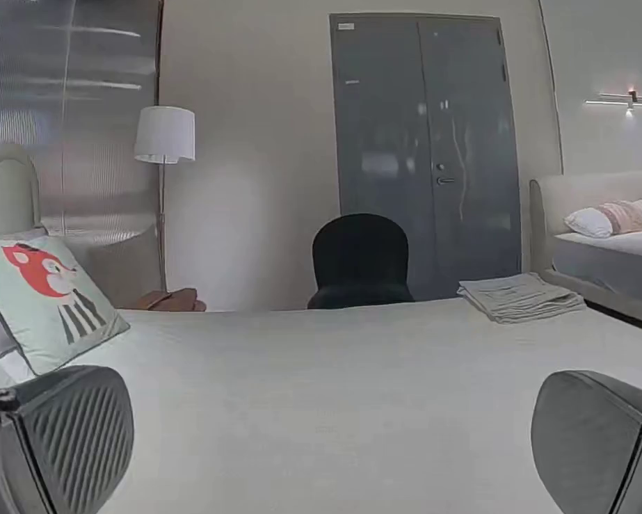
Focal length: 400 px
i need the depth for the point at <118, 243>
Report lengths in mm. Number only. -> 2195
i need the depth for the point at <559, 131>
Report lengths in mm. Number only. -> 2747
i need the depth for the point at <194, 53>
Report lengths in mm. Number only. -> 2652
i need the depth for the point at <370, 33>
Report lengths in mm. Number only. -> 2651
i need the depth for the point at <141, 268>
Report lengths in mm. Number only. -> 2470
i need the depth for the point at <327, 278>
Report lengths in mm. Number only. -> 1949
